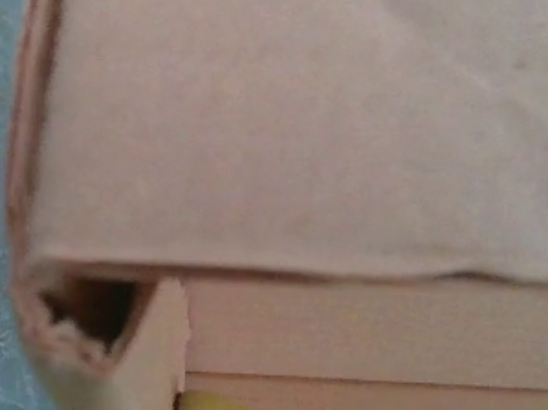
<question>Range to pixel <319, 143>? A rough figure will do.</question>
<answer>about 5 cm</answer>
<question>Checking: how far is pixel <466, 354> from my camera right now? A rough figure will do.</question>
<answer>about 12 cm</answer>
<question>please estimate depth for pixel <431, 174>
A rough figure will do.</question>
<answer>about 5 cm</answer>
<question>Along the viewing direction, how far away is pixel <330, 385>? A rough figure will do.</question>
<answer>about 13 cm</answer>
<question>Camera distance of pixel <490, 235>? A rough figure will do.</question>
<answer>about 5 cm</answer>
